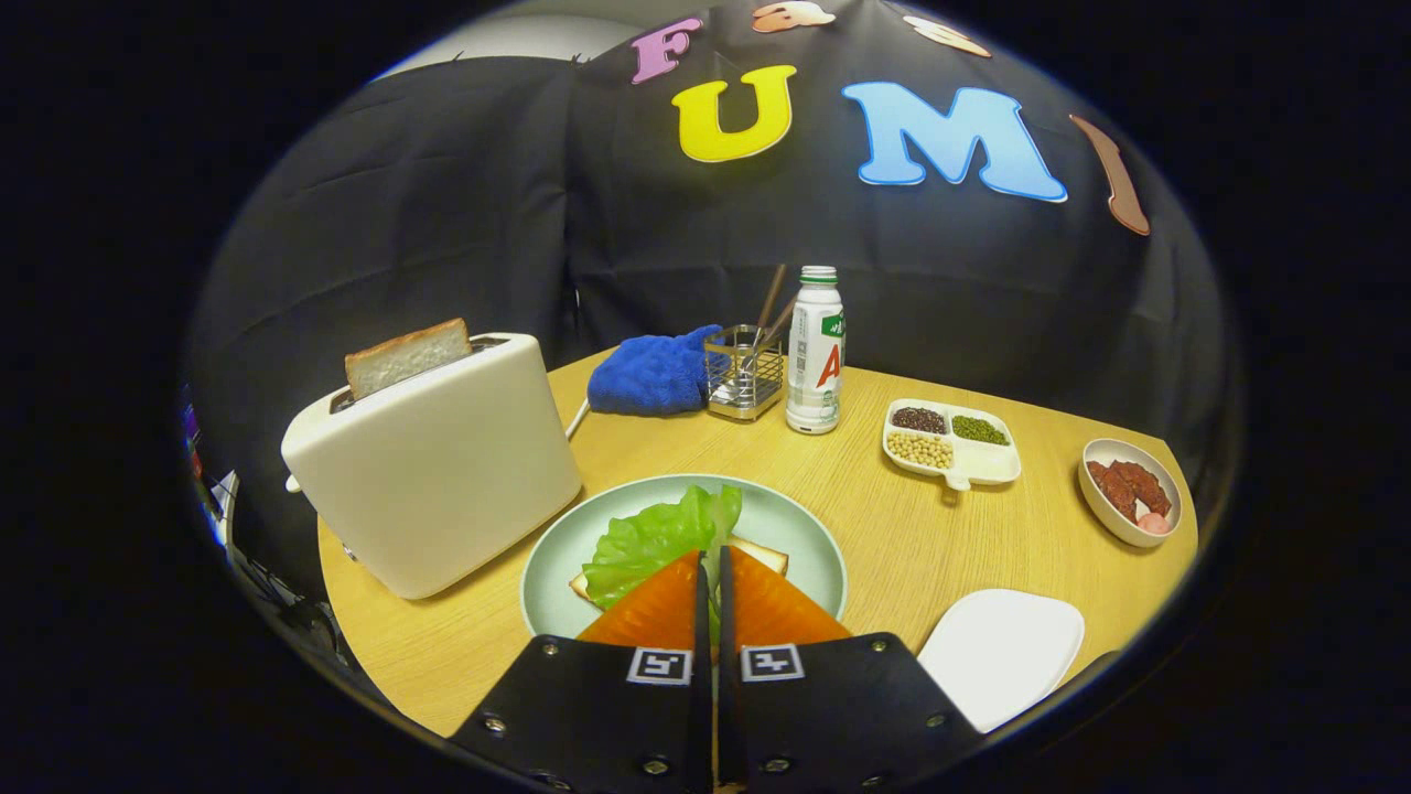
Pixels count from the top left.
**will need to grip the white bottle, how wide is it
In meters, please.**
0.058 meters

**Can you tell how far the pale green plate is from the camera, in meters?**
0.219 meters

**Between the white bottle and the wooden table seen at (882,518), what's closest to the camera?**
the wooden table

**Who's farther from the camera here, the cream toaster or the blue mitt?**
the blue mitt

